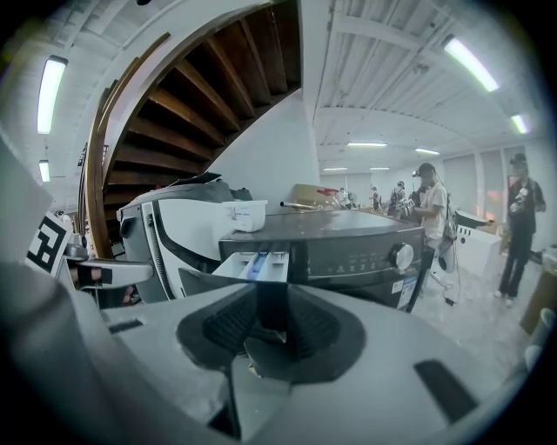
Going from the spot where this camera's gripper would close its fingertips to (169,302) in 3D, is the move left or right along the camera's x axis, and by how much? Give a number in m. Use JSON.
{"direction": "left", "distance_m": 0.052}

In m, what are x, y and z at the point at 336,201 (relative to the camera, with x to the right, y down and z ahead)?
(0.513, -0.174, 1.025)

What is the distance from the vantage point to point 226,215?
0.448m

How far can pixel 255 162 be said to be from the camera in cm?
160.7

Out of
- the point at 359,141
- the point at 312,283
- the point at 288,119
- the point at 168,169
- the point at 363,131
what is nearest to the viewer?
the point at 312,283

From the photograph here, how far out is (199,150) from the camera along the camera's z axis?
1299 mm

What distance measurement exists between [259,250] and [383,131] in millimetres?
4264

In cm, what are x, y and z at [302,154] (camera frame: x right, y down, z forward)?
(37.1, -90.7, 161.9)

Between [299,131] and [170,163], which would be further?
[299,131]

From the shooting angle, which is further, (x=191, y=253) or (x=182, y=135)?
(x=182, y=135)

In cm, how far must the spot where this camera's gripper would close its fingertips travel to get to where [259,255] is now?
23.8

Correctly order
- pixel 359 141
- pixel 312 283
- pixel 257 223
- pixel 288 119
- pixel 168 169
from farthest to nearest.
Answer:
pixel 359 141
pixel 288 119
pixel 168 169
pixel 257 223
pixel 312 283

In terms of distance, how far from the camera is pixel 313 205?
1.082m

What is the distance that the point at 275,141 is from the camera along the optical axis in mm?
1559

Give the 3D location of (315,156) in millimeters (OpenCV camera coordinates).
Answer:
(612, -978, 1802)

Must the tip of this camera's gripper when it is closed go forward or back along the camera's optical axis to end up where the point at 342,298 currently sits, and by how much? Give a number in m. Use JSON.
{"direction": "back", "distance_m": 0.039}

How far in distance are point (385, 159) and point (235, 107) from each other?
199.91 inches

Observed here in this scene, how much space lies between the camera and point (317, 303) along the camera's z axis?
69 mm

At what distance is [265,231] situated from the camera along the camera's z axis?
0.394m

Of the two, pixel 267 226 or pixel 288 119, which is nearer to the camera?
pixel 267 226

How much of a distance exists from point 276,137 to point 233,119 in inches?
22.88

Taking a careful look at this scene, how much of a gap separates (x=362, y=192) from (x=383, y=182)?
38.53 inches

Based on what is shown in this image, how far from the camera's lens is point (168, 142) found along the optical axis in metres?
0.882

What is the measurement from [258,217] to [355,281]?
317 mm

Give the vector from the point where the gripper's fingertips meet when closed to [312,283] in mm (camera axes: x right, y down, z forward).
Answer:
(99, 96, 187)

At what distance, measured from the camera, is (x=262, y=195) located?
66.59 inches

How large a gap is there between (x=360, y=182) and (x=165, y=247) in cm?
552.0
